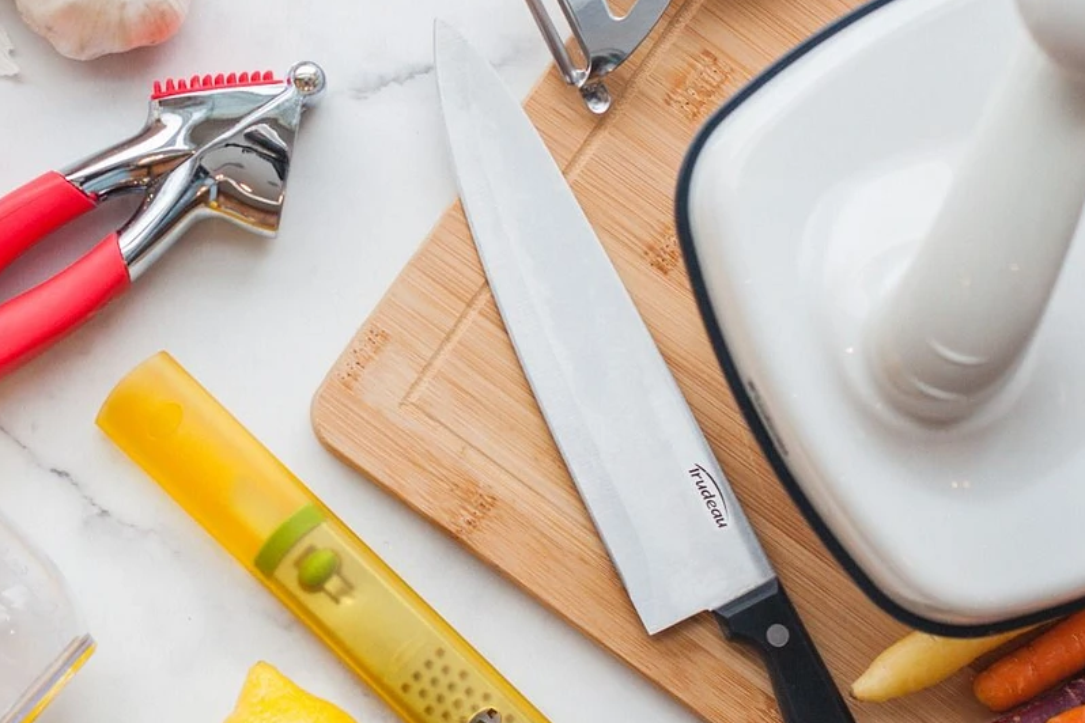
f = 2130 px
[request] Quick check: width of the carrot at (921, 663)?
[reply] About 0.018m.
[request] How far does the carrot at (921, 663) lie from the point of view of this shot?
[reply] It's 0.659m away.
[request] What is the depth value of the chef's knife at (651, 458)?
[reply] Close to 0.674m.
